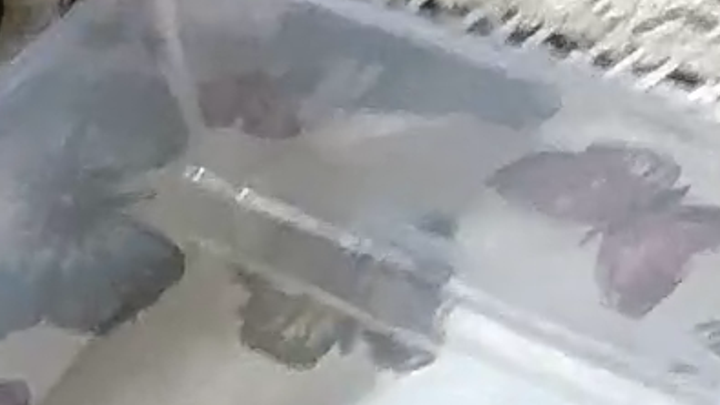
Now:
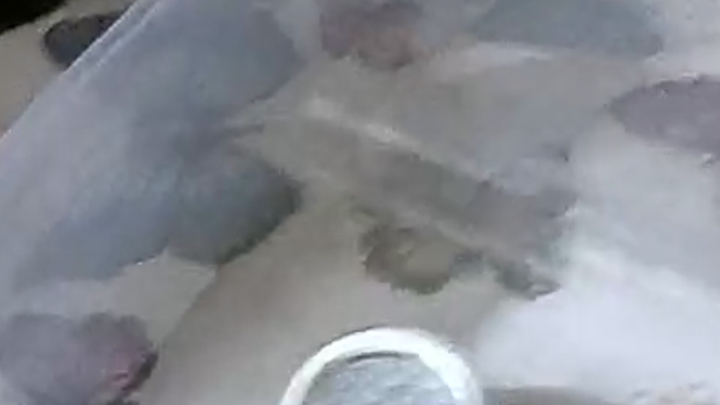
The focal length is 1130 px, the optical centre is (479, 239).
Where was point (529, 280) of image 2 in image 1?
[405, 352]
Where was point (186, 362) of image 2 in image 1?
out of view
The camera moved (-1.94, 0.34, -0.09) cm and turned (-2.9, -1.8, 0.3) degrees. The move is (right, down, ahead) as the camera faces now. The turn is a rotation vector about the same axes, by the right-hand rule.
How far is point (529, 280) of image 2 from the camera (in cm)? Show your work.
Match in image 1: (405, 352)
Lens distortion: small
With the camera's turn undone = (405, 352) rotated by (2.9, 1.8, -0.3) degrees = (441, 295)
Disparity in x = 441 - 529 = -88 px
Pixels from centre = 441 - 479 = -38 px
Depth = (focal length × move right - pixels from centre × move ahead) / disparity = (1130 × (-1.94) - (-38) × (-0.09)) / (-88) = (-2192.2 - 3.42) / (-88) = -2195.62 / (-88) = 25.0 cm
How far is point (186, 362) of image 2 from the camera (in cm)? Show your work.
Match in image 1: out of view, so can't triangulate
Estimated depth ≈ 23.3 cm
